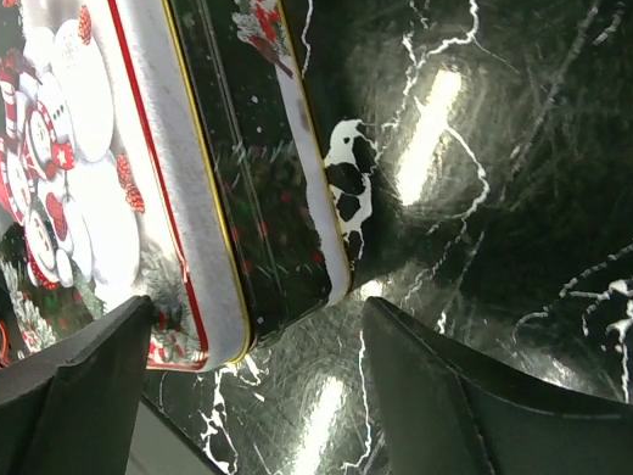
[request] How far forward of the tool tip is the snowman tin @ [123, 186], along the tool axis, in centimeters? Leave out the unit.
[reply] 2.7
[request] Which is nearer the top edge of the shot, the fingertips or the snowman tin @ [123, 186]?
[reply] the snowman tin @ [123, 186]
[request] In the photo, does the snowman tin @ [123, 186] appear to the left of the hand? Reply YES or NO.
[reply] YES
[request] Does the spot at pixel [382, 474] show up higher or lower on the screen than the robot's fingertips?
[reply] lower
